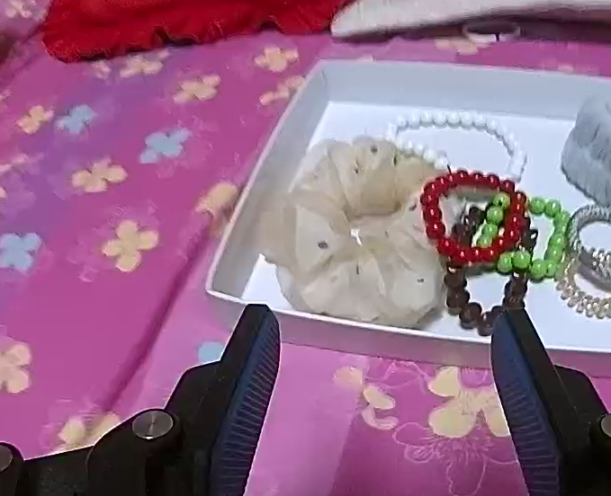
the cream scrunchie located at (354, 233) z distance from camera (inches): 10.8
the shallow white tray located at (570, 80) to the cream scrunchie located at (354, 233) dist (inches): 7.6
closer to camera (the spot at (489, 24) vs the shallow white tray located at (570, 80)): shallow white tray located at (570, 80)
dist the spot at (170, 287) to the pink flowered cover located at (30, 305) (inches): 3.8
